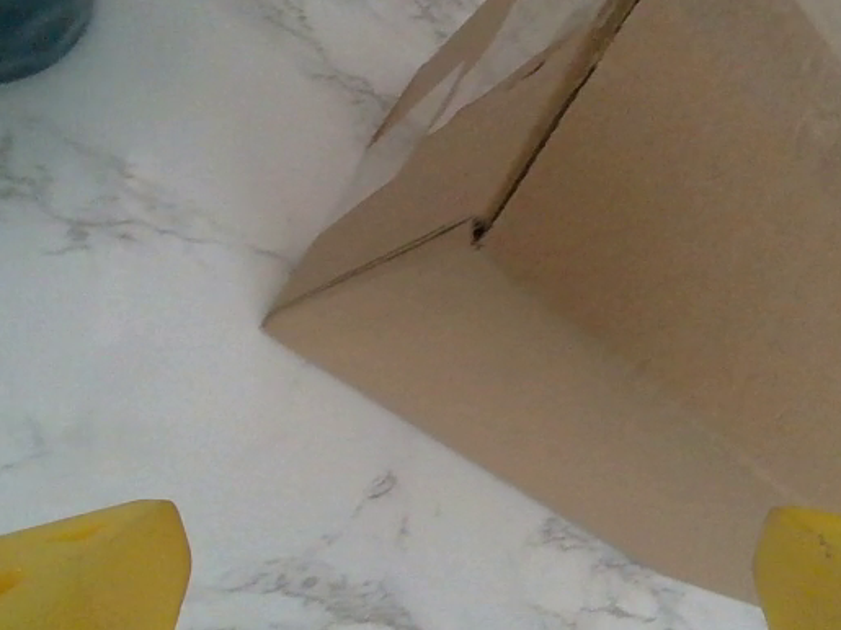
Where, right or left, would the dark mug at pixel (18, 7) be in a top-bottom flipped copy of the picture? left
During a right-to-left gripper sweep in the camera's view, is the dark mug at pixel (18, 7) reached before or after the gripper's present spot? after
